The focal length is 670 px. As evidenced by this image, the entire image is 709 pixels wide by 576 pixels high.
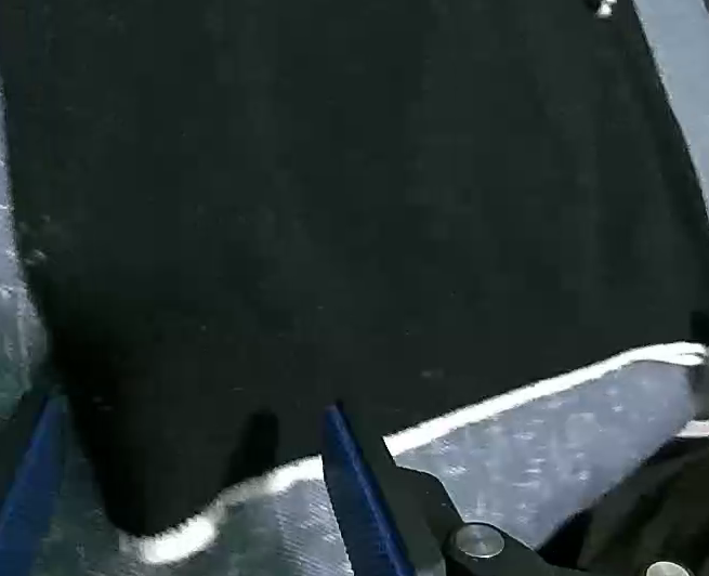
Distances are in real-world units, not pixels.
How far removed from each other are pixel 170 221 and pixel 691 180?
0.397m

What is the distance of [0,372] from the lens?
11.7 centimetres

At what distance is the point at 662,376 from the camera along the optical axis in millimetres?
353

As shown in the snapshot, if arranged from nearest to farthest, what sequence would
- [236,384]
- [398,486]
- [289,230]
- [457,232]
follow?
[398,486] → [236,384] → [289,230] → [457,232]

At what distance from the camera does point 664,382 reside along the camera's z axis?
13.94 inches

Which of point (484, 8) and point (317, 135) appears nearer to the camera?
point (317, 135)

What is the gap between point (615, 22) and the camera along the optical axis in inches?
15.93

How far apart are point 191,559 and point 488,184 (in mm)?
174

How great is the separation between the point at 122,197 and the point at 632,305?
10.73 inches

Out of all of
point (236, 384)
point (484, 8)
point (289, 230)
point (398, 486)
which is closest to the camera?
point (398, 486)

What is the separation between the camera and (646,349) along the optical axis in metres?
0.332

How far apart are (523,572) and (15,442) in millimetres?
74

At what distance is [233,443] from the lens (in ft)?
0.499

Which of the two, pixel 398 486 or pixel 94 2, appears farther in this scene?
pixel 94 2

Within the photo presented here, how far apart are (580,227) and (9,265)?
25.4 cm

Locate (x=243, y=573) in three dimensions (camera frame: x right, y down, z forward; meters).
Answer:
(-0.024, 0.070, 0.151)

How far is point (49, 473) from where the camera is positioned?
0.312 ft

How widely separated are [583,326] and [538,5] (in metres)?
0.169

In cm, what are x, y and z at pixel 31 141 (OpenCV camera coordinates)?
(-6.8, -3.1, 12.8)

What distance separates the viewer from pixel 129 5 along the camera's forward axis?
5.93 inches

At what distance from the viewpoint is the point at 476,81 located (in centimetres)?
26.2

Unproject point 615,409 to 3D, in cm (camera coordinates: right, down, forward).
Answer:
(13.0, 6.0, 30.5)
